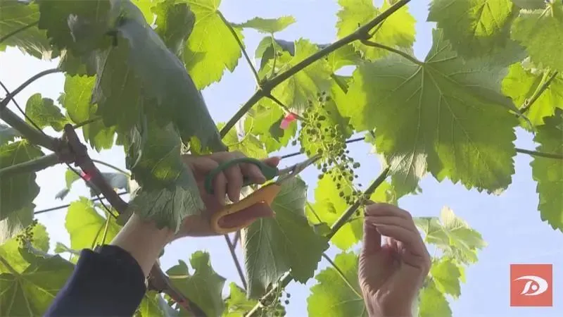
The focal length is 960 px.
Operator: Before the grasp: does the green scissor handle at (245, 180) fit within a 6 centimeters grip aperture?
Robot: yes
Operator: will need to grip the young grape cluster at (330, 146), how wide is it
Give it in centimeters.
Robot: 5.8 centimeters
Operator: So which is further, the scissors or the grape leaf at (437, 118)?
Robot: the grape leaf
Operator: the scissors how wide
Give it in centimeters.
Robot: 6.8 centimeters
